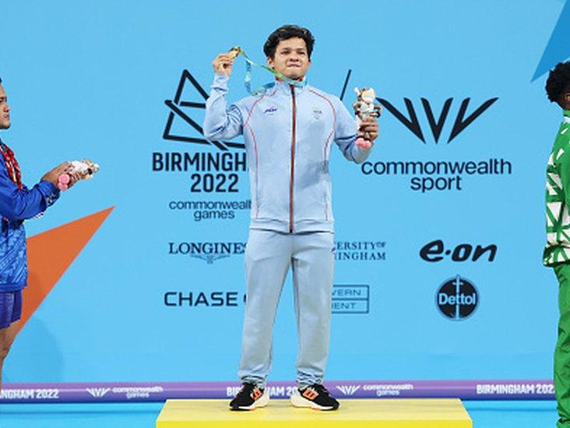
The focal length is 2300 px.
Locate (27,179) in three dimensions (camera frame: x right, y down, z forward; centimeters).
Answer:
(-148, -20, 1322)

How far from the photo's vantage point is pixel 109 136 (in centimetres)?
1323

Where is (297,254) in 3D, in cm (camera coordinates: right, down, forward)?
(5, 16, 929)

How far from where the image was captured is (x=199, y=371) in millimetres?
13262

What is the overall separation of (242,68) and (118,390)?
1.97 metres

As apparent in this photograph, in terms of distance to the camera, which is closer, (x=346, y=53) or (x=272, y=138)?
(x=272, y=138)

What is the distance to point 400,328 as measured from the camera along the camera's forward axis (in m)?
13.3

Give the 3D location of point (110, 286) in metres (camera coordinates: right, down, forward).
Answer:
(-1.00, 0.42, 13.23)

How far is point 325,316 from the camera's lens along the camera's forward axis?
9319 millimetres

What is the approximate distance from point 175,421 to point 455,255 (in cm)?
463

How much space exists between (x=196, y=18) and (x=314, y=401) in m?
4.39

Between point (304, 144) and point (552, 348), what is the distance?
178 inches

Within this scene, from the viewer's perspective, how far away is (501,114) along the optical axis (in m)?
13.3

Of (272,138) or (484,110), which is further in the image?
(484,110)

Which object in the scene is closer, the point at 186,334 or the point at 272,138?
the point at 272,138

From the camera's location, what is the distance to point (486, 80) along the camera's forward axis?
43.5ft

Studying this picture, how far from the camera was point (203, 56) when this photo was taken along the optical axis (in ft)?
43.3

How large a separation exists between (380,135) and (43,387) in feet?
7.86

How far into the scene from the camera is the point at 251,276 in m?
9.24

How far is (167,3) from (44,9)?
707 mm

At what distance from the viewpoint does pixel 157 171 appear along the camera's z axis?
13.2 meters
